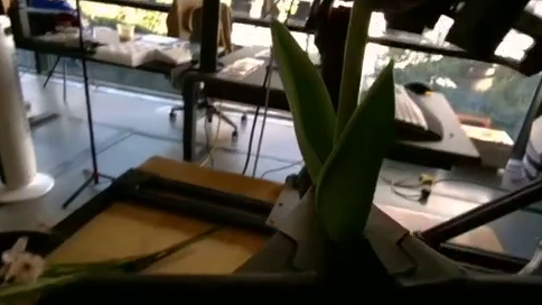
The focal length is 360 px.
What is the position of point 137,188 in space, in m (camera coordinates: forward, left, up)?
(0.692, 0.245, -0.066)

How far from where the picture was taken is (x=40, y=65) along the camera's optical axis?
3.653m

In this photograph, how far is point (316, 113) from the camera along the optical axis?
10.1 cm

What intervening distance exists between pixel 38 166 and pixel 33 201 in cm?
39.0

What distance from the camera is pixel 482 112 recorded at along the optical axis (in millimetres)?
3252

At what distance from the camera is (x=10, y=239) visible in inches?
20.45

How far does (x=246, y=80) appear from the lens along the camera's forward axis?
975 mm

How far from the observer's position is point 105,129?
3.025m

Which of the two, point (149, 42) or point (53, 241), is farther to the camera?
point (149, 42)

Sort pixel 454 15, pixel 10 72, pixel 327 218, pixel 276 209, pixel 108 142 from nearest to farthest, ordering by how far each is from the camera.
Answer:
pixel 327 218 < pixel 454 15 < pixel 276 209 < pixel 10 72 < pixel 108 142

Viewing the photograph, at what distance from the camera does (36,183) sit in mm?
2180

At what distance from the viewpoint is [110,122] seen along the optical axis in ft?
10.338

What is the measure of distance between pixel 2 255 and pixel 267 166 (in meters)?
2.173

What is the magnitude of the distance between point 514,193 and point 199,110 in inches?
87.69

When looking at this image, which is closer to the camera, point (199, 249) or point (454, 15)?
point (454, 15)

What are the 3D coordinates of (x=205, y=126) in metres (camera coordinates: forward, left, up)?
(3.177, 0.558, 0.229)

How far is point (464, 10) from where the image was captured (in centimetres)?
20.9

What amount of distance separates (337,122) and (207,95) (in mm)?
933

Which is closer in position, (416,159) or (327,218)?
(327,218)

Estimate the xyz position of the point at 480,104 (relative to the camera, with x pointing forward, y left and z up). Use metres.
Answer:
(3.226, -1.969, 0.445)

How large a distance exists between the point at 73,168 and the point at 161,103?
128.7 centimetres

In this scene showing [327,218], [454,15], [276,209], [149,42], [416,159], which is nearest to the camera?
[327,218]

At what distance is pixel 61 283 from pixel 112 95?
3.561m
